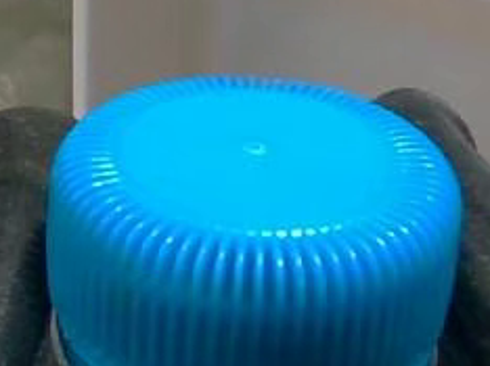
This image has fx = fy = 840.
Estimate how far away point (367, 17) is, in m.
0.321
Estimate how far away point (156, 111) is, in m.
0.074
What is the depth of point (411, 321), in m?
0.060
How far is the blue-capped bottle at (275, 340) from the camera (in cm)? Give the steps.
Real span: about 2.9 cm
Edges: (55, 340), (436, 340)
Span in the image = 436 - 55 = 381 px
Distance = focal length * real span / span in the image = 840 * 2.9 / 381 = 6.4 cm
